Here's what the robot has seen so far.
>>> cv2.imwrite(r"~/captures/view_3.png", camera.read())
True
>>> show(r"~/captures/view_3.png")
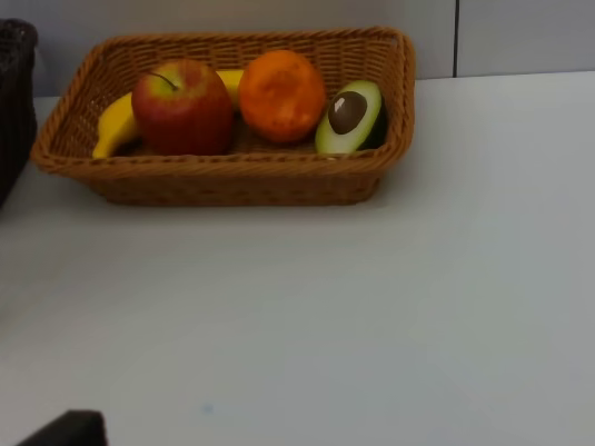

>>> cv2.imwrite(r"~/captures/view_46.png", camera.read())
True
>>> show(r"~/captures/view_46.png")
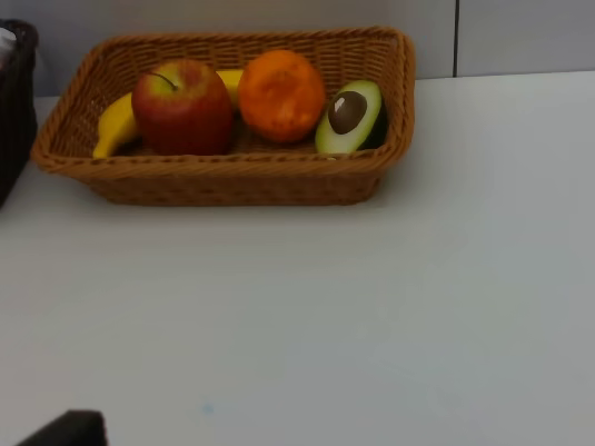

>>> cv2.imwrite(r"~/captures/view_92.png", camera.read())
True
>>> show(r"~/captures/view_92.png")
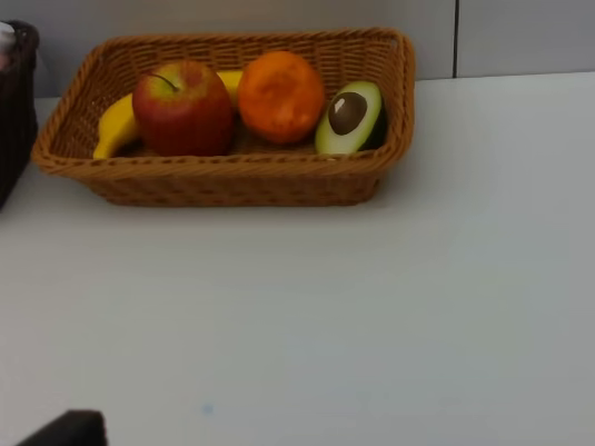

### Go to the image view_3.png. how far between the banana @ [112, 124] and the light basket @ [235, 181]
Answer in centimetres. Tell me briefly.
12.6 cm or so.

